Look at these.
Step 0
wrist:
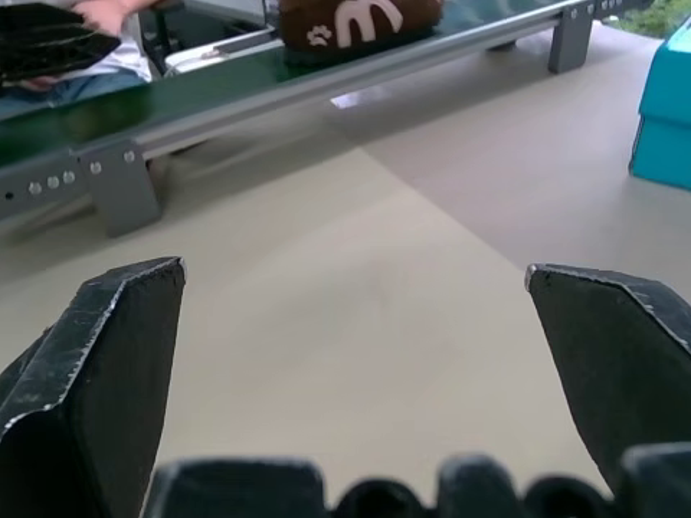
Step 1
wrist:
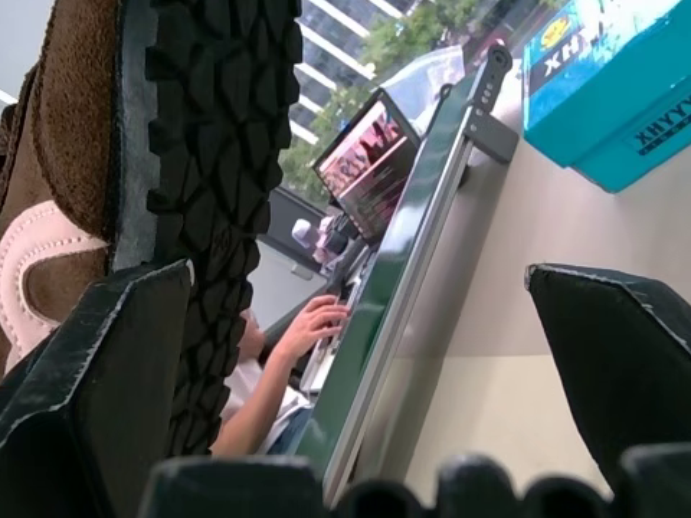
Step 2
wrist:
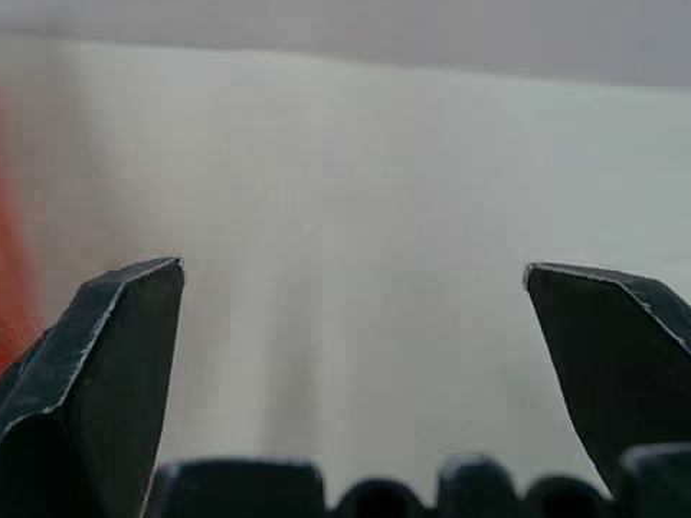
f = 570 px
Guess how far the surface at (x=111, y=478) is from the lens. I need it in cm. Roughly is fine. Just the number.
6

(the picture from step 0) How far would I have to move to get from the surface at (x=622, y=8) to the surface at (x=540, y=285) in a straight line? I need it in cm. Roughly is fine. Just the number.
60

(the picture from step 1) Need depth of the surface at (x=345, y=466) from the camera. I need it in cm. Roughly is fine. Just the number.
48

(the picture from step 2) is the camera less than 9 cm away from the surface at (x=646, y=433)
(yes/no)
yes

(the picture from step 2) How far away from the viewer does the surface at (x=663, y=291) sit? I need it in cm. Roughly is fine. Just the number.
8

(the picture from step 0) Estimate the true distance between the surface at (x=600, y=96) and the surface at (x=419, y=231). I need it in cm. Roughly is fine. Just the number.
27

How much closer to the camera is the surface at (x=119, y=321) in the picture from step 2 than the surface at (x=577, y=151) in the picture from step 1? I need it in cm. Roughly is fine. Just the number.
35

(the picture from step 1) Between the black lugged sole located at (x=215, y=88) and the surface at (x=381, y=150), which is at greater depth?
surface at (x=381, y=150)

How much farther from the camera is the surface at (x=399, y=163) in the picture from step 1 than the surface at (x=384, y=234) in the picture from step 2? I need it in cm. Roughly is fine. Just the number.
72

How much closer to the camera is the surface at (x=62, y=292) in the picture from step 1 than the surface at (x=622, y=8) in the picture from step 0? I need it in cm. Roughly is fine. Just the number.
46

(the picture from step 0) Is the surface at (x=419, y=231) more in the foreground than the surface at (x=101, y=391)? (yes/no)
no

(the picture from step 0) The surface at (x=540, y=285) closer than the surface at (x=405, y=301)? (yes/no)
yes

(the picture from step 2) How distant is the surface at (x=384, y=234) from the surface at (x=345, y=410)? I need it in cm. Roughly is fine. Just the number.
7

